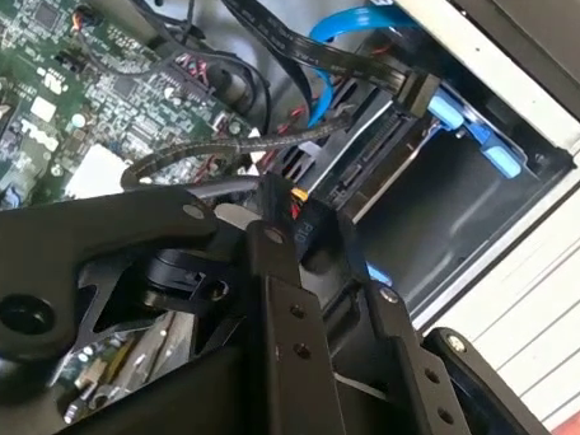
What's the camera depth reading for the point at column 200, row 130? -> The camera is 330 millimetres from the point at column 200, row 130.
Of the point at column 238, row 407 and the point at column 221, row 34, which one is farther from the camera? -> The point at column 221, row 34 lies farther out.
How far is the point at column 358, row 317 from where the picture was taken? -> 116 millimetres, roughly.
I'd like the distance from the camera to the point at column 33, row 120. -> Maybe 329 millimetres.
